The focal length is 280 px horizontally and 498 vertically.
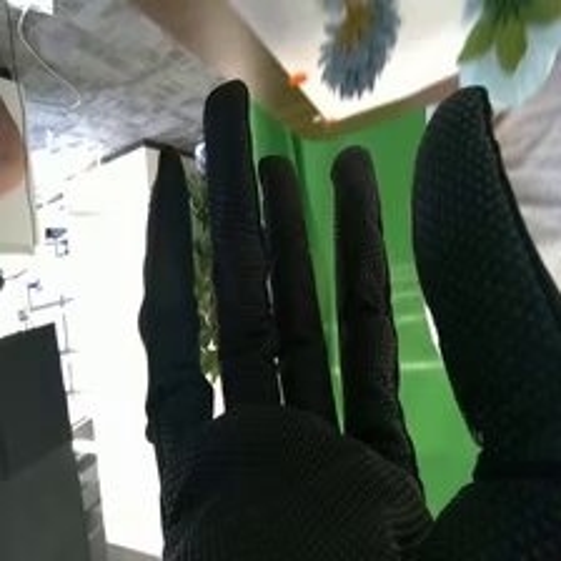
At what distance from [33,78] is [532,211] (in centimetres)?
237.6

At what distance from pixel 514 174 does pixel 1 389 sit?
100.1cm

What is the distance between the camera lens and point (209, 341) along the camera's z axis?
262.1 cm

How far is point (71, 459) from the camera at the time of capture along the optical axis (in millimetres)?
650

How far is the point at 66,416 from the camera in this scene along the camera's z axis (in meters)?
0.645

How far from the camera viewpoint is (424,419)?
3.796ft

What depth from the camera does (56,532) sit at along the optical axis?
620 mm

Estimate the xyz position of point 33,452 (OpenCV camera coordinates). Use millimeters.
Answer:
(-527, 206, 593)

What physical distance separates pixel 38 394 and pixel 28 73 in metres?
1.666

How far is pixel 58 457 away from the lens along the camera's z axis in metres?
0.630

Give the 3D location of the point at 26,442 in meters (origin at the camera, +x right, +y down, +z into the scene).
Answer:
(-0.534, 0.191, 0.584)

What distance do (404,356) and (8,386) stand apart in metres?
1.120

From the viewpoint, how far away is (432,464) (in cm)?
117.4

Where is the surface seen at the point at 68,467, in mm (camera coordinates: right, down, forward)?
(-494, 245, 646)

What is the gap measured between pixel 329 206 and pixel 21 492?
1.060 meters

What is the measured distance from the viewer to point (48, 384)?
2.035 ft

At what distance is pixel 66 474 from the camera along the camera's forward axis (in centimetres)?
64.2

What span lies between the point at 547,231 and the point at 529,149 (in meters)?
0.087
